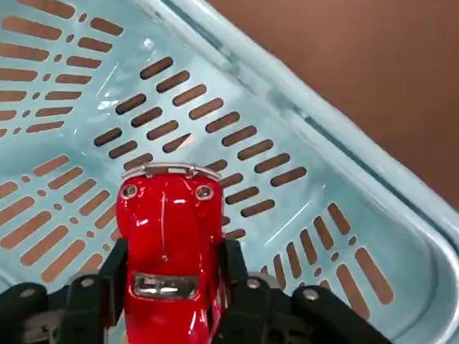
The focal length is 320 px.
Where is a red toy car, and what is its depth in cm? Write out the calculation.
Position in the image: (169, 204)
Edge pixels: (128, 255), (218, 253)
Apparent size = √((218 − 128)² + (255 − 253)²) = 90 px
Actual size ≈ 3.7 cm
Distance from the camera = focal length × actual size ÷ apparent size = 320 × 3.7 ÷ 90 = 13.2 cm
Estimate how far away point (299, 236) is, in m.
0.309
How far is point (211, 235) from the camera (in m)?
0.136
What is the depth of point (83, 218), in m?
0.292
